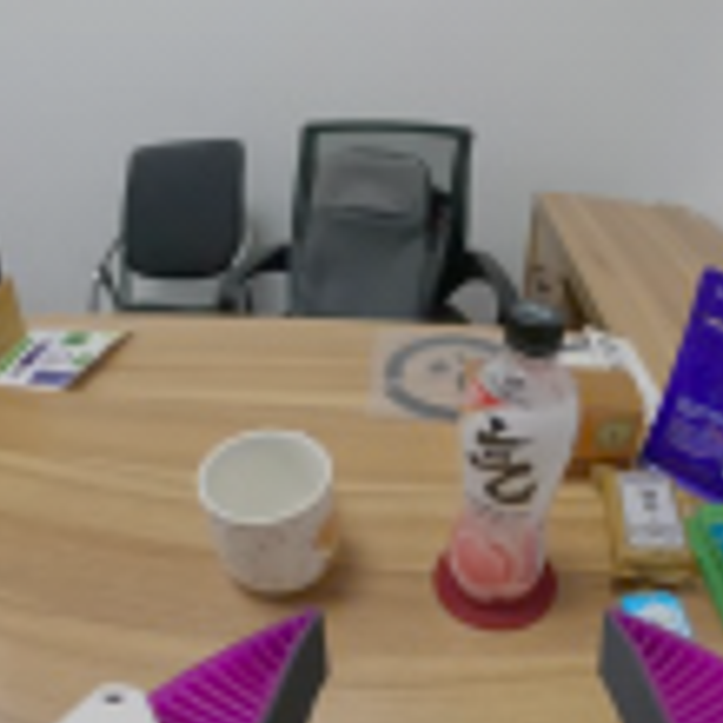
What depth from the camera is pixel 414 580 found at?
0.400m

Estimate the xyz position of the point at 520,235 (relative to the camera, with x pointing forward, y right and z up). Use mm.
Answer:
(1738, 485, 400)

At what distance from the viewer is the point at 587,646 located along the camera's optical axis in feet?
1.112

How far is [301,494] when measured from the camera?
16.59 inches

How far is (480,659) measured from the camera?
339 millimetres

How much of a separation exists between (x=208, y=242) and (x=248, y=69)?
1.770 ft

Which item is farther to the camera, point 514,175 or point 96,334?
point 514,175

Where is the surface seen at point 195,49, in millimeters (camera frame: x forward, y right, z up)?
(1535, -544, 946)

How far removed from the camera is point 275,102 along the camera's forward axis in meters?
1.610

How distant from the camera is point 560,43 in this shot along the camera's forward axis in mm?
1432

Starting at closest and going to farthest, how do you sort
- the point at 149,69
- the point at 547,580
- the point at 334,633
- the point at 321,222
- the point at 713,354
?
the point at 334,633, the point at 547,580, the point at 713,354, the point at 321,222, the point at 149,69

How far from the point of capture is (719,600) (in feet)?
1.129

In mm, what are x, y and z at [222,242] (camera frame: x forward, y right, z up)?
(1569, -395, 332)

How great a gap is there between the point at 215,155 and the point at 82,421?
113.5cm

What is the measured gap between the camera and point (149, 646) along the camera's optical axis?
350 millimetres

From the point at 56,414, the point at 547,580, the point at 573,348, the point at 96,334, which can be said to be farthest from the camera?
the point at 96,334

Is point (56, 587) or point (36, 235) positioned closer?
point (56, 587)

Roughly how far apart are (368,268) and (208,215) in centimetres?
56.3

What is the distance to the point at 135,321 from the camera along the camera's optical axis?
77.7 centimetres

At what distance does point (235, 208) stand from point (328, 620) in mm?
1357

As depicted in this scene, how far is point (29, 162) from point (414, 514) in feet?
6.499

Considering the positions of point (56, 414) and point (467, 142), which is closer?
point (56, 414)

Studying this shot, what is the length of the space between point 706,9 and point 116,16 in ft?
5.757
